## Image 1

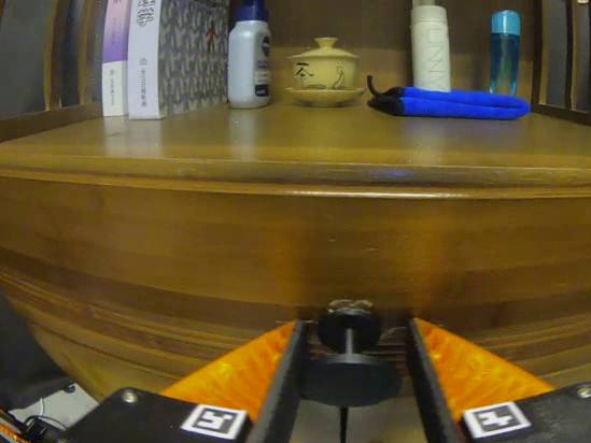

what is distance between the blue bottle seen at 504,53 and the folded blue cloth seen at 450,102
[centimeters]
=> 12.8 cm
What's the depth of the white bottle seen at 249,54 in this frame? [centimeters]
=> 29.9 cm
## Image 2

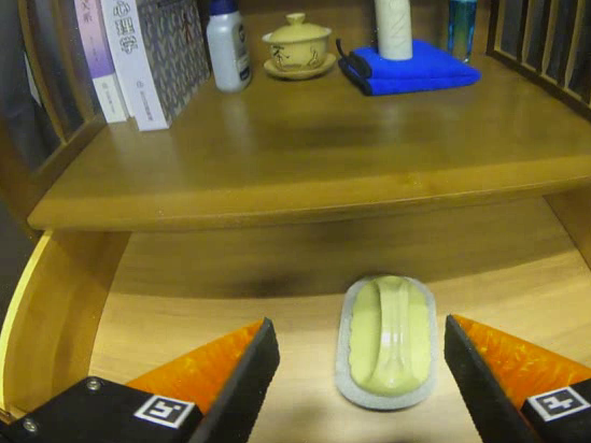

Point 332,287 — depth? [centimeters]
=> 30.2 cm
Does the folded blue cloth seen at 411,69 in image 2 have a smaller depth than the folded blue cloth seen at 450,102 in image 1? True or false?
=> false
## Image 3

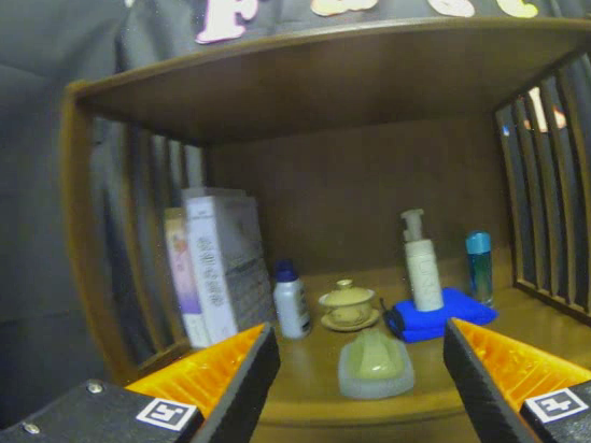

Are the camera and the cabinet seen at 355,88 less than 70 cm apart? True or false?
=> true
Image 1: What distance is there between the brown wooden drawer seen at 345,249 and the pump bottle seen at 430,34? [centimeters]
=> 31.5 cm
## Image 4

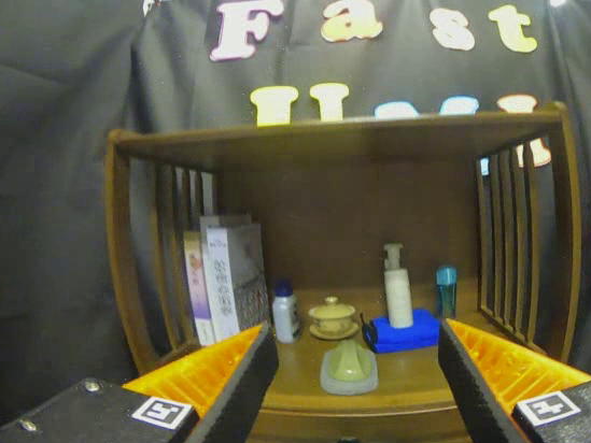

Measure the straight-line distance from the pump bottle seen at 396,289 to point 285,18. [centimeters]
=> 120.3 cm
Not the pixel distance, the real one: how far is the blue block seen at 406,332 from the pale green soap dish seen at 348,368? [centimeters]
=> 17.6 cm
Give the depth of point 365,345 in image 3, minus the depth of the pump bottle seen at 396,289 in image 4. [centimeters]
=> -24.5 cm
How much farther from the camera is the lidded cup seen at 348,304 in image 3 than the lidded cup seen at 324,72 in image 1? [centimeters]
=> 15.8 cm
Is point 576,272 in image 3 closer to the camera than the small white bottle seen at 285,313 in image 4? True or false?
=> true
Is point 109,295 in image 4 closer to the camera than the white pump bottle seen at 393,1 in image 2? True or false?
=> false
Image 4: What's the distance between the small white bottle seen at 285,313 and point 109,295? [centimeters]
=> 65.3 cm
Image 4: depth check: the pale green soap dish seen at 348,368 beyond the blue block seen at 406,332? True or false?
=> false
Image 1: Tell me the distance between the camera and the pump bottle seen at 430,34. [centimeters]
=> 30.4 cm
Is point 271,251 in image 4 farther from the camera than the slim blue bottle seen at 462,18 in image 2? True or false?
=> true
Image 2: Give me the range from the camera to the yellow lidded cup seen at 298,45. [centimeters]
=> 33.0 cm
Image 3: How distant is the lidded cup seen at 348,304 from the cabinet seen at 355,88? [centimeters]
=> 32.1 cm
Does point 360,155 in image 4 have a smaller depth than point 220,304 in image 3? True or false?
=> false
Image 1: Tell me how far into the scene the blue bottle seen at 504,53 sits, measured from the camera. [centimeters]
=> 29.0 cm
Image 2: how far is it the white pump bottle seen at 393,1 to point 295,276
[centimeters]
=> 35.5 cm
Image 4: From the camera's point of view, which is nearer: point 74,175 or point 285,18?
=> point 74,175
